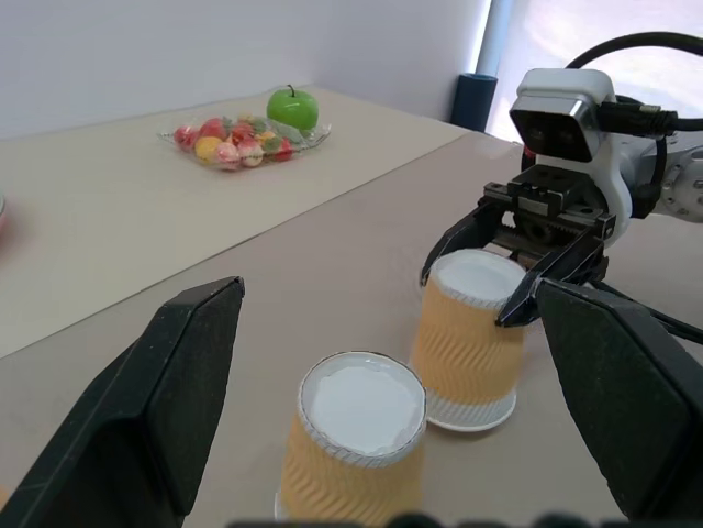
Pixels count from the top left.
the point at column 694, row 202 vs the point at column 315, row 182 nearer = point at column 694, row 202
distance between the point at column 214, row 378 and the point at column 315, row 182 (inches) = 19
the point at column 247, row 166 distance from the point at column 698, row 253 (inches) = 21
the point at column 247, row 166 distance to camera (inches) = 22
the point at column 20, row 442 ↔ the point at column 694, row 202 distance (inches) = 17
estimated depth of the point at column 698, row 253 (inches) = 18
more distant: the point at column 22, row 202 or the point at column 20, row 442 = point at column 22, row 202
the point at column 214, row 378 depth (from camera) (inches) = 3
